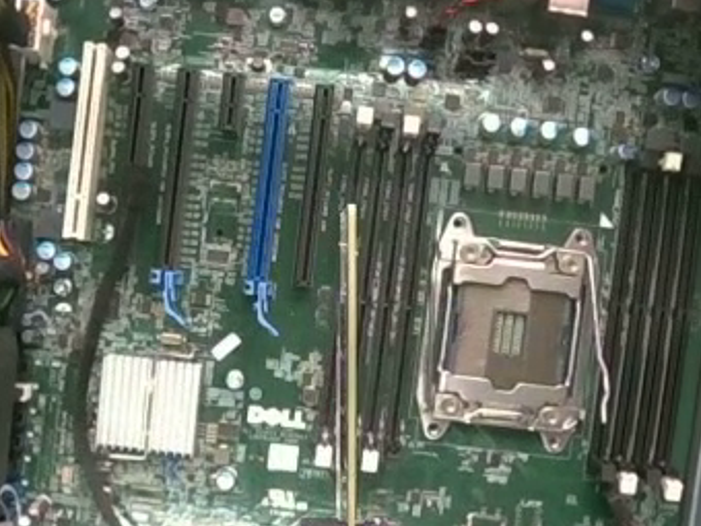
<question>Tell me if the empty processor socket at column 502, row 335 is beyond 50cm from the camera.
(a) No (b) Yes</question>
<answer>a</answer>
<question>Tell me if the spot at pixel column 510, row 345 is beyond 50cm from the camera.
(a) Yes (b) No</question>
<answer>b</answer>
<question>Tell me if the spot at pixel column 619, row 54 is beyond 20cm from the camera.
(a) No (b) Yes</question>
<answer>b</answer>
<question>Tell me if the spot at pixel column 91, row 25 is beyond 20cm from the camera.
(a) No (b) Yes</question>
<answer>b</answer>
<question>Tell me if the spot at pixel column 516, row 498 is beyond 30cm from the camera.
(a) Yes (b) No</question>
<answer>a</answer>
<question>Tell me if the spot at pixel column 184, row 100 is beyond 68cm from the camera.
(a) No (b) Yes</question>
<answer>a</answer>
